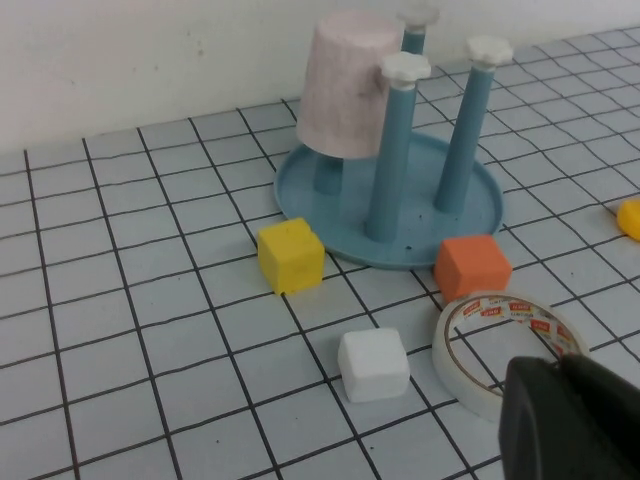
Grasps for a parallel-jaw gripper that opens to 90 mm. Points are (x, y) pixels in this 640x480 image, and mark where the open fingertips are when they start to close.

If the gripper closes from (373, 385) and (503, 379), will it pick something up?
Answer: No

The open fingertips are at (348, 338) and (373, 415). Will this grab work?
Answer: Yes

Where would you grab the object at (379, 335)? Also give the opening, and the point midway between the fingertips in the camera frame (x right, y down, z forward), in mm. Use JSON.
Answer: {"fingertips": [[323, 379], [416, 367]], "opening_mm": 58, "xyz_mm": [29, 76, 363]}

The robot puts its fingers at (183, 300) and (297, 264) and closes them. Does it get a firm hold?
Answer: No

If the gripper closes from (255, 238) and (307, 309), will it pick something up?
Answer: Yes

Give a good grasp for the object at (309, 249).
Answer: [[251, 283], [329, 261]]

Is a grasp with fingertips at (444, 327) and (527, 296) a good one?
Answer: No

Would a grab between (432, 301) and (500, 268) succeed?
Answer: Yes

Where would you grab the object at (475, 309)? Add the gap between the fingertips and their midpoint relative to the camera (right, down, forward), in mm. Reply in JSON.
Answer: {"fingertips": [[420, 303], [517, 273]], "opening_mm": 82, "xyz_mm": [102, 29, 422]}

